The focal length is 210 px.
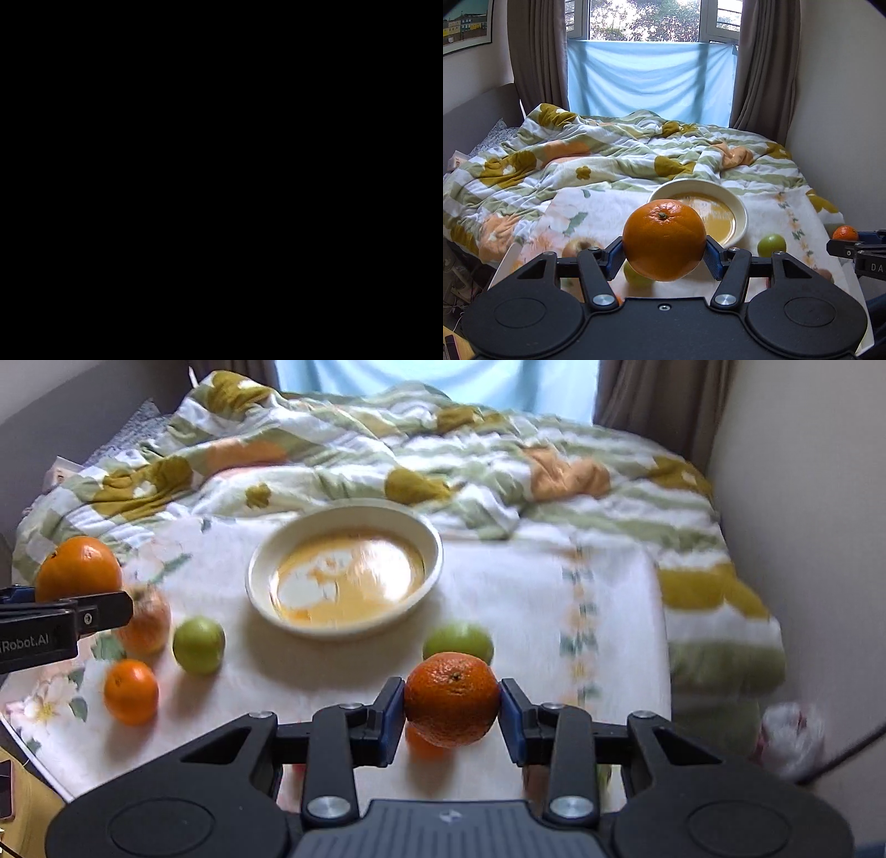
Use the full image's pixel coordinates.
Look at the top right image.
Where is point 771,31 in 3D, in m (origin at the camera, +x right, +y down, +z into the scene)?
(0.696, -1.056, 0.888)

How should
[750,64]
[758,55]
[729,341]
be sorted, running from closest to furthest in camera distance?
[729,341], [758,55], [750,64]

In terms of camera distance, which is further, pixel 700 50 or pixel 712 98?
pixel 712 98

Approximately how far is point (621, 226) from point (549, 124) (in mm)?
906

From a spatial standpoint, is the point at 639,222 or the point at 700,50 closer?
the point at 639,222

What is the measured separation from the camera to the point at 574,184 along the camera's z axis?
75.8 centimetres

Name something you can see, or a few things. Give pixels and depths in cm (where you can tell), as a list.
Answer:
- cream bowl (739, 211): 39.7 cm
- rumpled floral duvet (609, 155)

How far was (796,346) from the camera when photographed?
3.4 cm

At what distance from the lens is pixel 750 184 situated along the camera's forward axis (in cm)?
83.6

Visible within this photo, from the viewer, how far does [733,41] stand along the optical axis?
3.744 ft

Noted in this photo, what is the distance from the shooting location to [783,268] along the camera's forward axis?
76 mm

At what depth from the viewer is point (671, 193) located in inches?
17.49

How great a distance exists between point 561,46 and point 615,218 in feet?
4.469

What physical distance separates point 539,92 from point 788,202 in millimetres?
1628

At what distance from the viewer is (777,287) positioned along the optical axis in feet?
0.207

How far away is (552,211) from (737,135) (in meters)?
1.167

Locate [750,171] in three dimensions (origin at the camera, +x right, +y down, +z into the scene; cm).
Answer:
(40.3, -10.2, 91.0)

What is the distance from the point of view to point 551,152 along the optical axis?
2.828 ft
